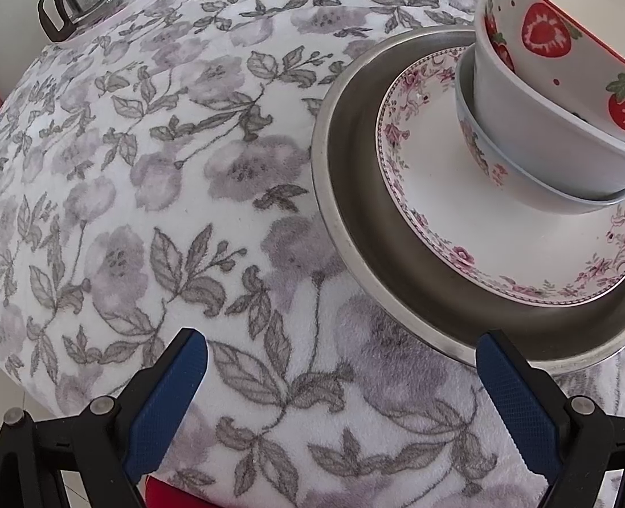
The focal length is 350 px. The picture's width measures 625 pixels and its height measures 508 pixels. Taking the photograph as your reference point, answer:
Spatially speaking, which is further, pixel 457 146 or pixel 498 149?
pixel 457 146

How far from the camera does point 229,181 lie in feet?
0.821

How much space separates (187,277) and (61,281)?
134mm

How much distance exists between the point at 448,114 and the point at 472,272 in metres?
0.113

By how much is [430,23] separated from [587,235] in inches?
10.23

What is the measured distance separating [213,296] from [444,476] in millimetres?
180

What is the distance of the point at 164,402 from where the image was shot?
8.2 centimetres

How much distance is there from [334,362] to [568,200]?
14.9cm

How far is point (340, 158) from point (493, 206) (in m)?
0.092

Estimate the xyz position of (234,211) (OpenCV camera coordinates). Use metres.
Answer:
(-0.055, -0.029, 0.240)

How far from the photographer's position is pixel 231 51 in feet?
1.008

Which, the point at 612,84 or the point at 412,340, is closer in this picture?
the point at 612,84

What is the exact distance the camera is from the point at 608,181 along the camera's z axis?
10.1 centimetres

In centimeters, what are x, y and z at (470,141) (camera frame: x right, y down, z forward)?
(7.4, -5.3, 14.6)

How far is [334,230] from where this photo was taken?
160mm

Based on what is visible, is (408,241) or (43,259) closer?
(408,241)

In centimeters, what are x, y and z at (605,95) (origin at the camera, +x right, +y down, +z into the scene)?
(8.8, -4.7, 7.0)

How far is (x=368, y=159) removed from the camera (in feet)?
0.565

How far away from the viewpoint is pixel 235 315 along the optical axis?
21.5 cm

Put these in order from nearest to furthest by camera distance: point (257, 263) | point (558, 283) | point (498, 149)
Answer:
point (498, 149), point (558, 283), point (257, 263)

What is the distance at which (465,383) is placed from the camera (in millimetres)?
179

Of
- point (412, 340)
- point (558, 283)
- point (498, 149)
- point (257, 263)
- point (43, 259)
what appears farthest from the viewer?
point (43, 259)

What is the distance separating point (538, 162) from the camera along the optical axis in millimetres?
114
